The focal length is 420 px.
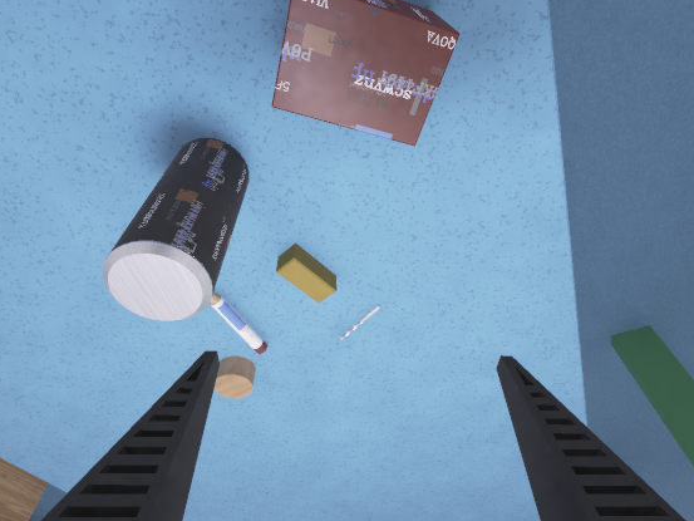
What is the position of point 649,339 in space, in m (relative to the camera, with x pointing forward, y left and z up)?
(1.628, -1.175, -0.307)

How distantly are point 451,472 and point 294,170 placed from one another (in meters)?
0.529

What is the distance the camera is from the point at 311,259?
0.366m

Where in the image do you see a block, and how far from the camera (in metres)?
(306, 273), 0.353 metres

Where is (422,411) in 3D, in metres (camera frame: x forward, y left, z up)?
(0.525, -0.094, -0.187)

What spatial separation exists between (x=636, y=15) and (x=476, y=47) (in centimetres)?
104.5

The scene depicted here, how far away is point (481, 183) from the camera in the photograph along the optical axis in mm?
332

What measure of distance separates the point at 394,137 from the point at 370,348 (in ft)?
0.886

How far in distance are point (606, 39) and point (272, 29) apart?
1.100 meters

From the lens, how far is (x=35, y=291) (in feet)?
1.270

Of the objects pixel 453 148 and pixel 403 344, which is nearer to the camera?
pixel 453 148

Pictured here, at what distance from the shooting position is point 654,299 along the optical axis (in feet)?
5.199

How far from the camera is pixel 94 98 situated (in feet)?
0.935

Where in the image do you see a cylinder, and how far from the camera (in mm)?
(235, 377), 434 mm

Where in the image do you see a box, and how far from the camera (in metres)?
(360,58), 0.207 metres

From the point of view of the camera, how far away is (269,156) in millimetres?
313

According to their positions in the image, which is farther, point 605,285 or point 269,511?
point 605,285

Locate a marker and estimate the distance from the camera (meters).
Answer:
(237, 323), 0.403 meters

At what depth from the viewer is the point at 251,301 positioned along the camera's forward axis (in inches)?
15.86

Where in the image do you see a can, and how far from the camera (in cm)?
(180, 234), 21.1 cm

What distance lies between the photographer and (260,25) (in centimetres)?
26.1

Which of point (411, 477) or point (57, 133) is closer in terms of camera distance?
point (57, 133)
